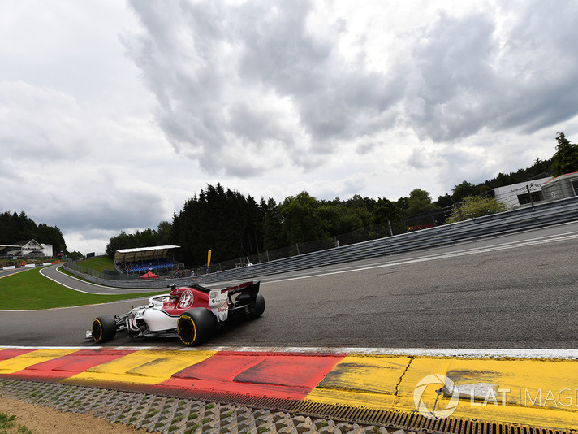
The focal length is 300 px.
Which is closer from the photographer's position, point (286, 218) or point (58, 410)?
point (58, 410)

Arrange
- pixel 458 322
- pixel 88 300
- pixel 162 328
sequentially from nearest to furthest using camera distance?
pixel 458 322, pixel 162 328, pixel 88 300

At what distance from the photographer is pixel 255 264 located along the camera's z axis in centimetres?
2628

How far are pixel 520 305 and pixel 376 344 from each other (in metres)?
2.16

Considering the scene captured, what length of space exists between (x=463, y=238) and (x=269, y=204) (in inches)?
1970

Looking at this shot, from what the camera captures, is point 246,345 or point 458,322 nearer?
point 458,322

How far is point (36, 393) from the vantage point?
4.22 metres

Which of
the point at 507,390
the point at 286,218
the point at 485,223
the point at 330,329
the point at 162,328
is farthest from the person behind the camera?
the point at 286,218

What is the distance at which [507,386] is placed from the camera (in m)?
2.37

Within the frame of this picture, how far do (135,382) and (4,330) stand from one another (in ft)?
37.1

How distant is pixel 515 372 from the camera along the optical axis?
2.55 m

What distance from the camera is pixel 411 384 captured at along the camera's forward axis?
105 inches

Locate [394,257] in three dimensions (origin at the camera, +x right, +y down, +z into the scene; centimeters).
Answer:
(541, 207, 1544)

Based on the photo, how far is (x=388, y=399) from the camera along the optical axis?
2500mm

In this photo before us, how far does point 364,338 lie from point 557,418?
2.41 meters

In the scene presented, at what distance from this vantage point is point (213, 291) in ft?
18.9

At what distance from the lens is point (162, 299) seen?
22.2 feet

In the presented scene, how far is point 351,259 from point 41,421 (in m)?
17.4

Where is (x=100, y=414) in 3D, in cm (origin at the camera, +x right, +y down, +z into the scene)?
(-205, 214, 324)

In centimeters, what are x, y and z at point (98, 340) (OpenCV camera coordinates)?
(-447, 289, 700)

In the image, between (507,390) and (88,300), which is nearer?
(507,390)

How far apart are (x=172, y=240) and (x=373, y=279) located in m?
72.2

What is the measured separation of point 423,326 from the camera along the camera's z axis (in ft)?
13.8
